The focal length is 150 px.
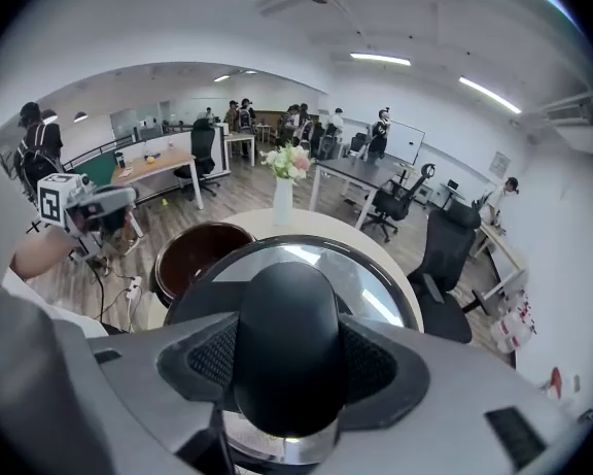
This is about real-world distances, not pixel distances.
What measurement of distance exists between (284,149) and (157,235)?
196.7cm

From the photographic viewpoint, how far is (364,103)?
3.44m

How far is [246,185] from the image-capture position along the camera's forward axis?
2.76 m

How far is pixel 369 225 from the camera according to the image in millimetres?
2302

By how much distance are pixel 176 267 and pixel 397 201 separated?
2345 mm

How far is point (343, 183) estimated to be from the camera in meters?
3.53

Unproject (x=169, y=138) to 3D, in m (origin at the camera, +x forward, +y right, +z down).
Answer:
(1.776, -1.994, -1.576)

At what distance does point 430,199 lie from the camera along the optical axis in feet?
11.52

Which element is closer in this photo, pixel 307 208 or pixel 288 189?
pixel 288 189

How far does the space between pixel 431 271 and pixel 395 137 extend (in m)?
4.12

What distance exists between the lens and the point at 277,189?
0.66 m

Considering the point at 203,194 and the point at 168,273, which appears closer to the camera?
the point at 168,273

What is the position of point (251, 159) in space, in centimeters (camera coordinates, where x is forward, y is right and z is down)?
(361.5, -112.8, -199.6)

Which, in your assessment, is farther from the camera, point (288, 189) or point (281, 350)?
point (288, 189)

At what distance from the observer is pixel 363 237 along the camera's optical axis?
0.78 metres

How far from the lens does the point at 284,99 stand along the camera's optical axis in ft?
15.22

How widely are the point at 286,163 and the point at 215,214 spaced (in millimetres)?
1791
